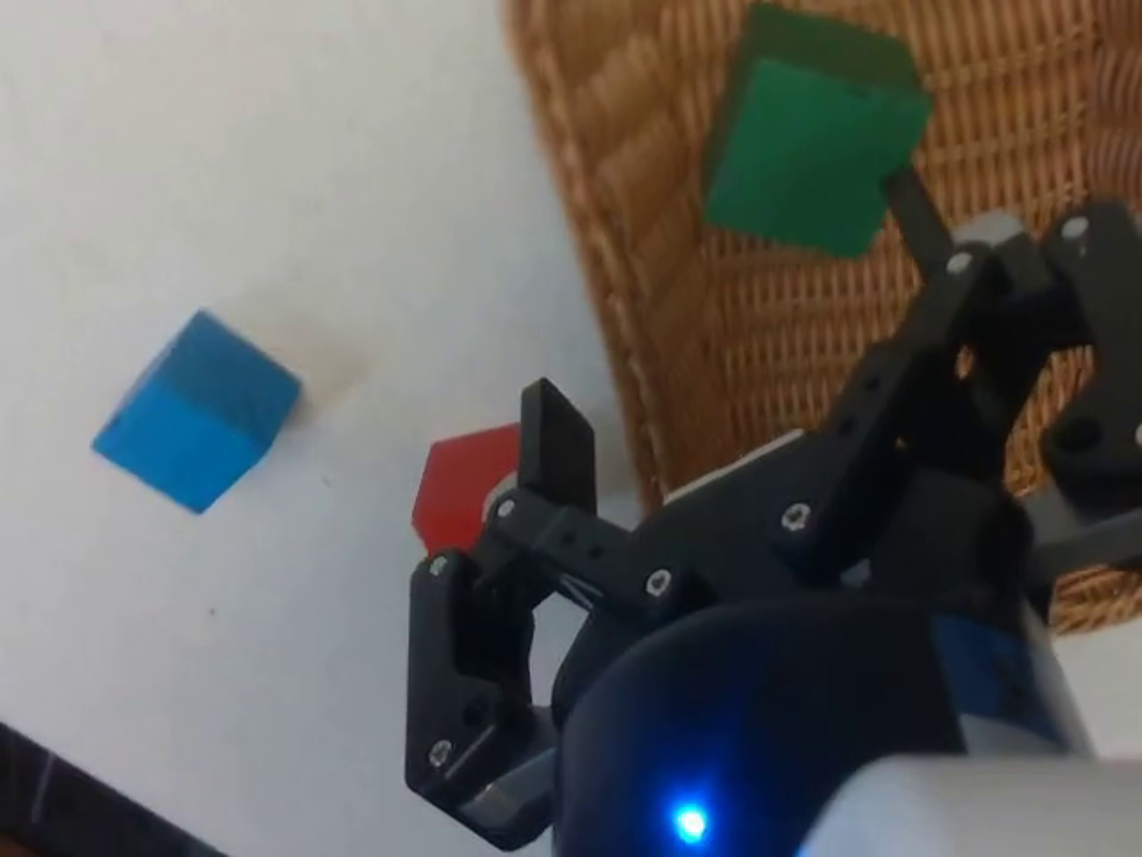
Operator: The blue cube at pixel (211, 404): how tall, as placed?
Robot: 5.0 cm
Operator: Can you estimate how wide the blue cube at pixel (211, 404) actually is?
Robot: 5.0 cm
